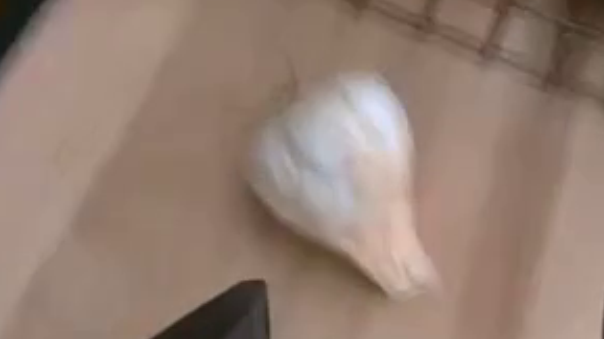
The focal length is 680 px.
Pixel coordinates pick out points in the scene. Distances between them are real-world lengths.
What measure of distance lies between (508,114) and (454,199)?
0.134 feet

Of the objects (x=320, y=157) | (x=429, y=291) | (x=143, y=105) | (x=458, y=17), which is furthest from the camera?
(x=458, y=17)

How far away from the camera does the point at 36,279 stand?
20.1 centimetres

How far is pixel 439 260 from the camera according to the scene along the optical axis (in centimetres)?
20.8

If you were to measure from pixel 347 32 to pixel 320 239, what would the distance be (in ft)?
0.291

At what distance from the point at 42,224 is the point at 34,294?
0.021 m

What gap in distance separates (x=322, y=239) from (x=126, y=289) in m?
0.059

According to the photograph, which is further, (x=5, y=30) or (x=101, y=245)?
(x=5, y=30)

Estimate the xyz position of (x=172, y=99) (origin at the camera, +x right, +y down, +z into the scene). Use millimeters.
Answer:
(-42, -23, 231)

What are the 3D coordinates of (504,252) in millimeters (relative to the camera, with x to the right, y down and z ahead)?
(65, 26, 209)

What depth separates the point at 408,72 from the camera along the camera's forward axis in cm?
23.9

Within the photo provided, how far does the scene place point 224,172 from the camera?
21.9cm

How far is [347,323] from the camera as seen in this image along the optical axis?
0.198 meters

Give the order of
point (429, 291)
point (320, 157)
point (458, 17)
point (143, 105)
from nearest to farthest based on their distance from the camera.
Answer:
point (320, 157), point (429, 291), point (143, 105), point (458, 17)

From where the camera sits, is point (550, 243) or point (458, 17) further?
point (458, 17)

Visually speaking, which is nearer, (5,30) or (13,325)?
(13,325)

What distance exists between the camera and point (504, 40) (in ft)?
0.814

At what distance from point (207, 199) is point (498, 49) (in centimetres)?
11.9

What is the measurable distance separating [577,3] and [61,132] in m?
0.193

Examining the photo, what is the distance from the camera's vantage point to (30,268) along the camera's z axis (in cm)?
20.2

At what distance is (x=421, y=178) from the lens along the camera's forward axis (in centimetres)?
22.0

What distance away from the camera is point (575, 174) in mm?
223

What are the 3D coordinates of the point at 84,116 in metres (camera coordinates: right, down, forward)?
(-0.069, -0.017, 0.227)
